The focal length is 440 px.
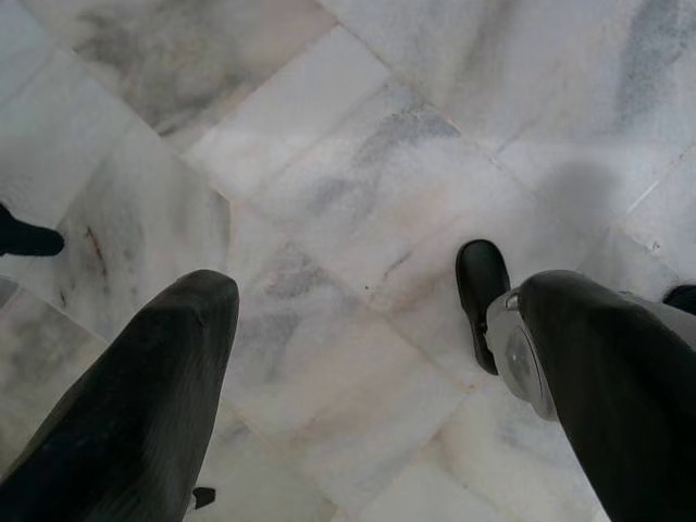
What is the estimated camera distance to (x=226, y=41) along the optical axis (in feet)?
2.214

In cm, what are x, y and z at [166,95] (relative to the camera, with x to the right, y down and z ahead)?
(-29.0, -25.6, 69.1)

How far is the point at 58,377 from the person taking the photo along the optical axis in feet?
2.379

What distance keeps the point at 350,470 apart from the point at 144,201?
1.709 ft

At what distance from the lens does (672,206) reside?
597 millimetres

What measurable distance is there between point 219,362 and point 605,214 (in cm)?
64.5

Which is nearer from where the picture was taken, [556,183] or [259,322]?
[556,183]

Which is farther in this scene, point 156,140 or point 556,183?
point 156,140

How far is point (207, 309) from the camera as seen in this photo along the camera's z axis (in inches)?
3.08

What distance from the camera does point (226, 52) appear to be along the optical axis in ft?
2.215

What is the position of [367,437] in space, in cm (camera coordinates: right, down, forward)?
(2.1, 26.4, 66.2)

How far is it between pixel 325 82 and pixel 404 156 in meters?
0.160

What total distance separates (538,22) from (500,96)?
11.2 centimetres

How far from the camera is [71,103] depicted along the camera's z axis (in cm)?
71.6

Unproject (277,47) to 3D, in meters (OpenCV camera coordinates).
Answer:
(-0.112, -0.317, 0.663)

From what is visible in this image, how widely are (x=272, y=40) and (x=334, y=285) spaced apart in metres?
0.376

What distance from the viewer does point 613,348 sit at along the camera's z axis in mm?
68

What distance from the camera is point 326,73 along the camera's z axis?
2.141ft

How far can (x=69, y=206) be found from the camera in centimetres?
71.6

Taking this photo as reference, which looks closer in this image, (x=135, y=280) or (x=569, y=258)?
(x=569, y=258)
